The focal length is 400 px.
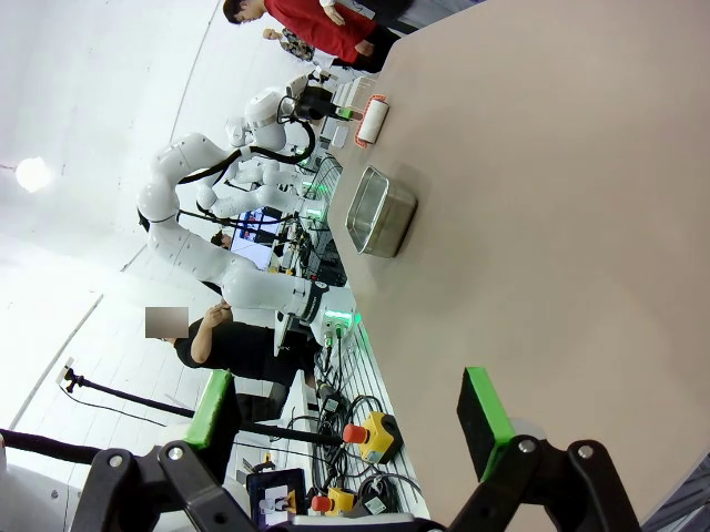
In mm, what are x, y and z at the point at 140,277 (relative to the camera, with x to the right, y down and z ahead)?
(-2753, 56, 4578)

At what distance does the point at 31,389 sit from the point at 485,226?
11.656 feet

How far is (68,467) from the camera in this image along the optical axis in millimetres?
2060

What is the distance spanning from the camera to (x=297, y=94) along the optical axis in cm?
103.5

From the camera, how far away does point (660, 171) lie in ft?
0.706

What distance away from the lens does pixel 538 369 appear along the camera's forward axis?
28.9 centimetres

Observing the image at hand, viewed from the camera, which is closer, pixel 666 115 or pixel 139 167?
pixel 666 115

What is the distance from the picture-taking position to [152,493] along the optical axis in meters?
0.085

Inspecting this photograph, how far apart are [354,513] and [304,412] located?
0.570m

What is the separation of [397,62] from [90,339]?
3.774 m

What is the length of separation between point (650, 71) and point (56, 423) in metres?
3.527

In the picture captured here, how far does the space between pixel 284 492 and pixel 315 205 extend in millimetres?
1636

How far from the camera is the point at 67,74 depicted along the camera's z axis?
3489 mm

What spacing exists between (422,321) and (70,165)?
5098 mm

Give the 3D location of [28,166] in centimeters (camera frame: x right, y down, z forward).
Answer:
(-384.0, -124.4, 342.3)

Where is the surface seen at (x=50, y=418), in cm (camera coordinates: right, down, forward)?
(-236.8, 112.2, 229.7)

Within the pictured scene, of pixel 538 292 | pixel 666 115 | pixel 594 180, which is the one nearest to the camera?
pixel 666 115

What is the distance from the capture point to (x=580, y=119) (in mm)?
303

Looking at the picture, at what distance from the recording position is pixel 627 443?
192 mm

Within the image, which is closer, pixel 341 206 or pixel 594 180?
pixel 594 180

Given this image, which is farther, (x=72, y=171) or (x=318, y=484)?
(x=72, y=171)

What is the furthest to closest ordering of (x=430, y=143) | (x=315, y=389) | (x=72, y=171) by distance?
1. (x=72, y=171)
2. (x=315, y=389)
3. (x=430, y=143)

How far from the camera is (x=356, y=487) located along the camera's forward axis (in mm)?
848
